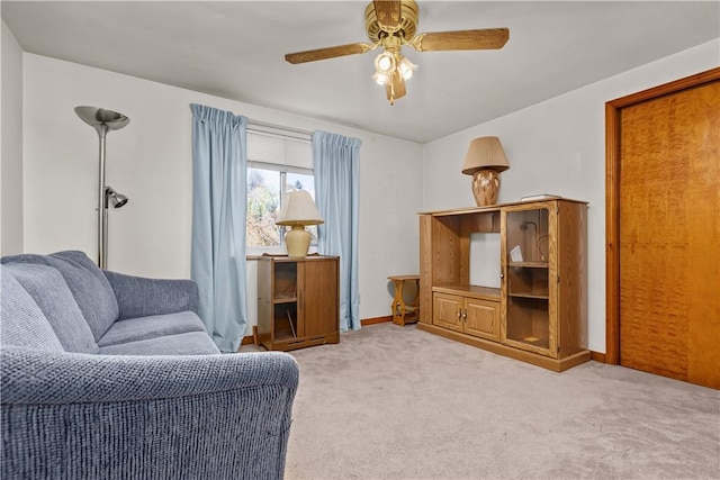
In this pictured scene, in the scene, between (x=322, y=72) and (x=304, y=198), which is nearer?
(x=322, y=72)

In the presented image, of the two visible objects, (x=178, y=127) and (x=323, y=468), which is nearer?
(x=323, y=468)

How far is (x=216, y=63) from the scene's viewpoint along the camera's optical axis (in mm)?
2611

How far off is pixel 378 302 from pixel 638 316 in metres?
2.48

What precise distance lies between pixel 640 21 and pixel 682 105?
780 mm

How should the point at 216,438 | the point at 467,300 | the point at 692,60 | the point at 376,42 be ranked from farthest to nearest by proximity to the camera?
1. the point at 467,300
2. the point at 692,60
3. the point at 376,42
4. the point at 216,438

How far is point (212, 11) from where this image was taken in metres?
2.02

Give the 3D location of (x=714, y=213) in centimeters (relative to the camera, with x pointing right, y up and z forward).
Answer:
(237, 18, 231)

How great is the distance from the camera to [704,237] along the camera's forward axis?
7.75 ft

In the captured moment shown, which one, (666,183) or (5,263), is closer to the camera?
(5,263)

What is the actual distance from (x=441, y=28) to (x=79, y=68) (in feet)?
8.80

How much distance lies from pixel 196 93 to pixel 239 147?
582 millimetres

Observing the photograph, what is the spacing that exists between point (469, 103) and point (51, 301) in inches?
133

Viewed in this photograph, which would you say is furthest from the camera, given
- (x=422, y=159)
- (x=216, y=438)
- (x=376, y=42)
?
(x=422, y=159)

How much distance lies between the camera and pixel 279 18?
2.08 m

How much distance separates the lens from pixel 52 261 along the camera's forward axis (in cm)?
156

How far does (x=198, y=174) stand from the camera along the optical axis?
304 centimetres

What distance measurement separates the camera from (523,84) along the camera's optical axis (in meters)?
2.94

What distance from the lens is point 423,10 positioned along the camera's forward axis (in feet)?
6.49

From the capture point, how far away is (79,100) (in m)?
2.63

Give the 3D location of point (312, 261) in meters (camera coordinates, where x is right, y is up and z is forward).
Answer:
(-0.45, -0.20, 3.24)

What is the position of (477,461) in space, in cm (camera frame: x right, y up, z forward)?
(51, -96, 150)

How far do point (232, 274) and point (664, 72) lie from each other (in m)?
3.80
